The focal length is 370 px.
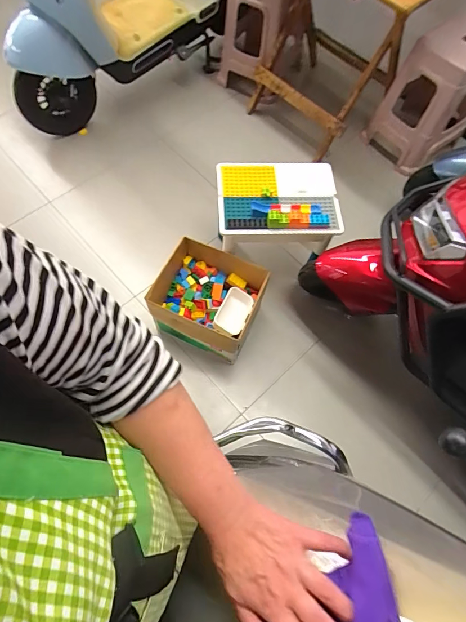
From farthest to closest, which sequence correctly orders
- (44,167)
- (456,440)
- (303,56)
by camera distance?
(303,56) → (44,167) → (456,440)

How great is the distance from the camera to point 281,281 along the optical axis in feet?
4.98

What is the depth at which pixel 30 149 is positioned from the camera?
5.480ft

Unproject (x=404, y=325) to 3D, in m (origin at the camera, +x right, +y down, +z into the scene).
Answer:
(0.495, 0.041, 1.063)

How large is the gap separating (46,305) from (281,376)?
1.18 meters

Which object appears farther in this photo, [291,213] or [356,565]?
[291,213]

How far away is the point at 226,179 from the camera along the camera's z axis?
4.264 feet

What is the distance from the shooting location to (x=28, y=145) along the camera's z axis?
1.67 meters

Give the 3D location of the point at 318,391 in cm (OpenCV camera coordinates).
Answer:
(31.5, 29.8, 136.4)

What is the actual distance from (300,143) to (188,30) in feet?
2.56

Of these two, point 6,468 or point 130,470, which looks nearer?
point 6,468

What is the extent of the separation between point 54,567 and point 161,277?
117.7 cm

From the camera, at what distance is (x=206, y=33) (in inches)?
77.30

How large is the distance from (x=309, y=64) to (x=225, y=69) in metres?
0.66

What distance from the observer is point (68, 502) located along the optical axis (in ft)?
0.71

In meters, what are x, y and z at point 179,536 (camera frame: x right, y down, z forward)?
(-0.060, 0.253, 0.415)

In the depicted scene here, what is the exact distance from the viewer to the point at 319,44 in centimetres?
212.5

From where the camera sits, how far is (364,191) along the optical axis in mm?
1898

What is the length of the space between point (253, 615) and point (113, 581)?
0.19m

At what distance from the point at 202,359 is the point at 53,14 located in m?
1.29

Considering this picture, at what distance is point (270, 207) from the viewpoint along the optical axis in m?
1.21

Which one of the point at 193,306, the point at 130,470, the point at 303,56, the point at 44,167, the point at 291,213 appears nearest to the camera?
the point at 130,470

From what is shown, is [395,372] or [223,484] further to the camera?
[395,372]
